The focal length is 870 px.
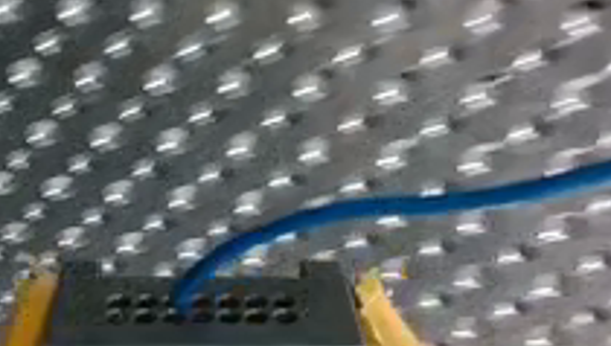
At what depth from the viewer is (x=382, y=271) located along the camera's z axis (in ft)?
0.837

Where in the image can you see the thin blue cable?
(498, 196)

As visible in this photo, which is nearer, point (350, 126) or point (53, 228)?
point (350, 126)

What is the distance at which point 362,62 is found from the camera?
21.6 centimetres

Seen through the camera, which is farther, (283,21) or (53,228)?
(53,228)

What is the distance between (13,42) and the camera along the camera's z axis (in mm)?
228

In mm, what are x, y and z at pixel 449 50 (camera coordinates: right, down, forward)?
(33, -28, 211)

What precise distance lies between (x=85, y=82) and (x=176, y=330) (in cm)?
13.8

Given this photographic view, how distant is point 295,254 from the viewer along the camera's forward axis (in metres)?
0.257

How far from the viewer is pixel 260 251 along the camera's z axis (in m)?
0.258

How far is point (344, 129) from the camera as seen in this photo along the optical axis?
8.99 inches

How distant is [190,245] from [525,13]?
0.116 metres

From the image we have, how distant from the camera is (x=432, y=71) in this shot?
8.45 inches

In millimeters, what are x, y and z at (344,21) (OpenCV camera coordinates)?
(9, -36, 210)

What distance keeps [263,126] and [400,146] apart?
0.035m

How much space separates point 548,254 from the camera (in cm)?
24.2

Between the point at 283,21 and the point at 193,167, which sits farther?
the point at 193,167

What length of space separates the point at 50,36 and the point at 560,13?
0.406ft
